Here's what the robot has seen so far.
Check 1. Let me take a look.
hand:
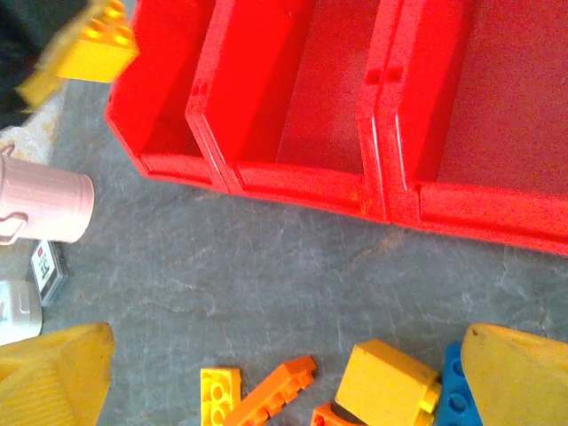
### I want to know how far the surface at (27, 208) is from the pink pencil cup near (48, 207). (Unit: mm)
21

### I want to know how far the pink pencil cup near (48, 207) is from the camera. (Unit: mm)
394

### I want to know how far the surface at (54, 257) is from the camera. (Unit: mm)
447

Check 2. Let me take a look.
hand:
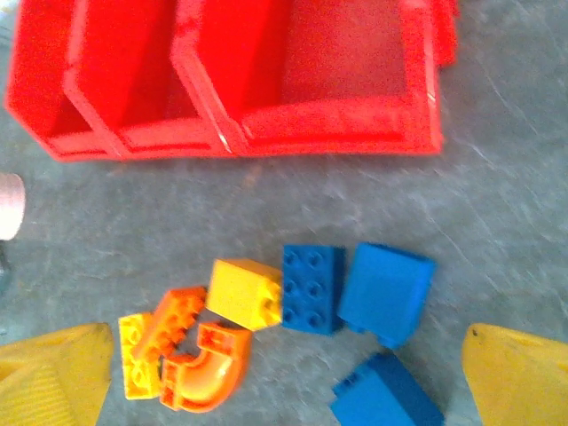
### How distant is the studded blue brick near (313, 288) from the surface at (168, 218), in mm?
159

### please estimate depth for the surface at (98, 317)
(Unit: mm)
334

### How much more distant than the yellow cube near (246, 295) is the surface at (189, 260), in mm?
72

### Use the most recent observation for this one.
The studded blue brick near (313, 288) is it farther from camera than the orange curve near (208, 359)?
No

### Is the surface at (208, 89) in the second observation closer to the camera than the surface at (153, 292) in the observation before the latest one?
Yes

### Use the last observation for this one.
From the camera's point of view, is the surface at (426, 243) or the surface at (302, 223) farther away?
surface at (302, 223)

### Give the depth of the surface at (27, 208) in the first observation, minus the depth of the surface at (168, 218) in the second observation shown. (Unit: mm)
84

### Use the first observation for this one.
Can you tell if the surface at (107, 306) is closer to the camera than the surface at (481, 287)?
No

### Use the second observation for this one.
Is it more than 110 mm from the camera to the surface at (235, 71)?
Yes

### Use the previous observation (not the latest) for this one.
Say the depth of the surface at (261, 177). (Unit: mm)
230

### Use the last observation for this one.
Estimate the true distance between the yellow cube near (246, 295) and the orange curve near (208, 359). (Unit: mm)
72

